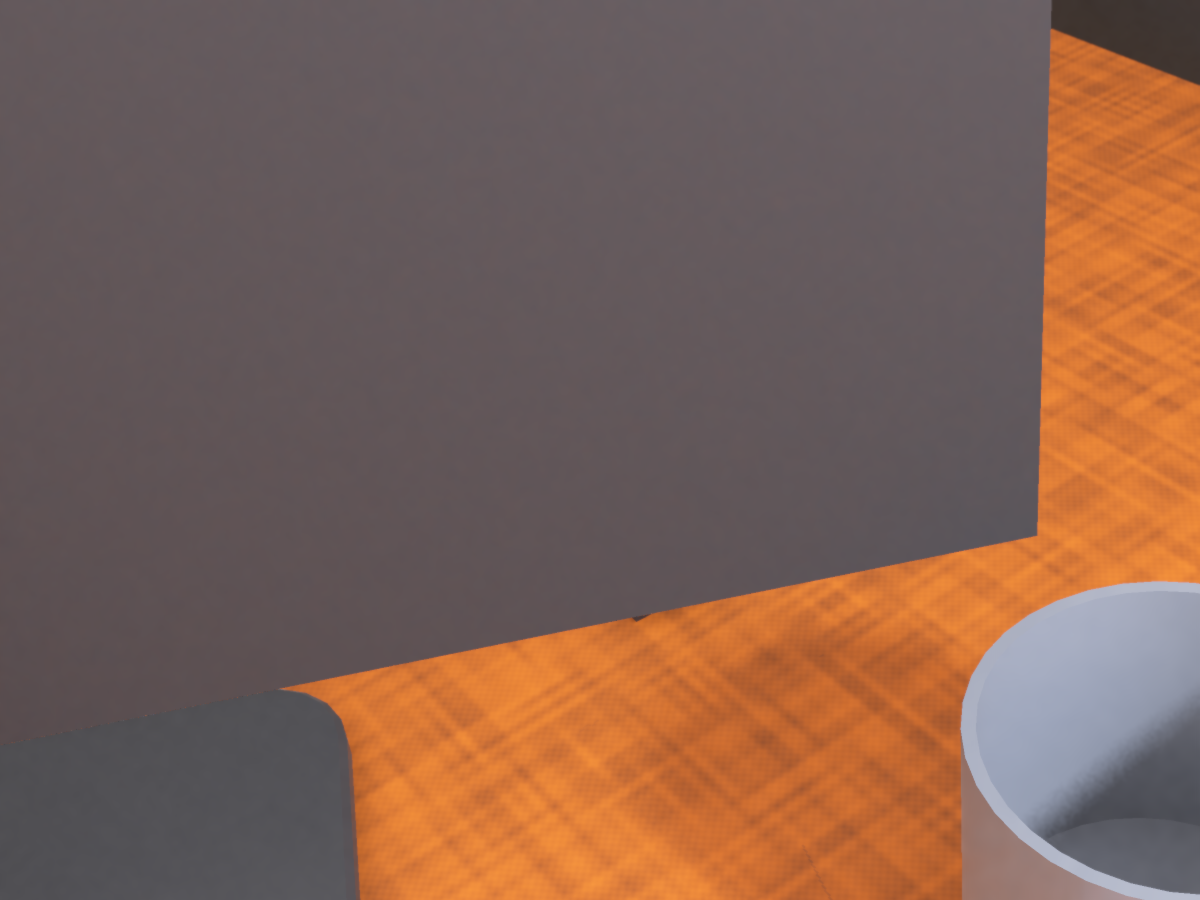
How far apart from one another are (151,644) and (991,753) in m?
0.180

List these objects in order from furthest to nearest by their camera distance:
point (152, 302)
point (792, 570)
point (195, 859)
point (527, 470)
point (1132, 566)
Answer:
point (1132, 566), point (195, 859), point (792, 570), point (527, 470), point (152, 302)

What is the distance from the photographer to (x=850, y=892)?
43.1cm

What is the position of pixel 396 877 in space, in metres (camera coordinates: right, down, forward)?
(-0.051, 0.107, 0.453)

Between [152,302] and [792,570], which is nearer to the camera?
[152,302]

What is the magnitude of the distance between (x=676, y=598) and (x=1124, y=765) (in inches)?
4.76

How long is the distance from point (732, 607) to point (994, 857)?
0.168 meters

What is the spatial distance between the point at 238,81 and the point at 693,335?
0.320 ft

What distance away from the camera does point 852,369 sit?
0.353 m

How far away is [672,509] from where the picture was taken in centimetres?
36.8

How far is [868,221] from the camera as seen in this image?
0.333m

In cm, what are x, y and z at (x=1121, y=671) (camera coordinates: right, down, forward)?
(11.6, 4.9, 40.2)

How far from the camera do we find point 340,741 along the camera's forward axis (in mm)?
479

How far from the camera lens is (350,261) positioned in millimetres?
322

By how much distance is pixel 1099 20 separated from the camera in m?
0.800

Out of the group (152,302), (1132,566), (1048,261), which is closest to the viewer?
(152,302)

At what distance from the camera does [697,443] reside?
35.8 cm

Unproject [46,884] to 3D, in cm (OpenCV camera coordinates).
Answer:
(-13.9, 10.9, 45.3)

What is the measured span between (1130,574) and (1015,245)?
0.626 ft

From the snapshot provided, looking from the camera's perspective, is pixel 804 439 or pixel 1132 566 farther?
pixel 1132 566

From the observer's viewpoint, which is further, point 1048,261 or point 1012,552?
point 1048,261

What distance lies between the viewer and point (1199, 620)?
0.390 metres
